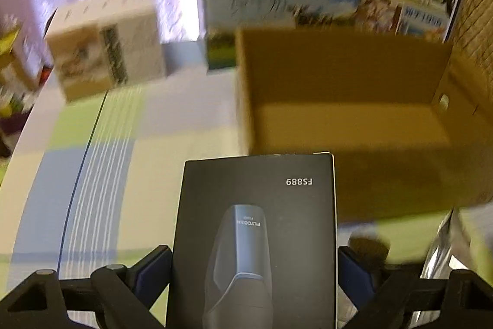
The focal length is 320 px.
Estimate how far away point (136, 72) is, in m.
0.484
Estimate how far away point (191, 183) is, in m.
0.159
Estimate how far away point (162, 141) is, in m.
0.423
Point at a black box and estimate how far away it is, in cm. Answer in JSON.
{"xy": [254, 271], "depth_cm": 12.8}
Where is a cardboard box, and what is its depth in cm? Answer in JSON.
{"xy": [413, 132], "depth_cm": 44.9}
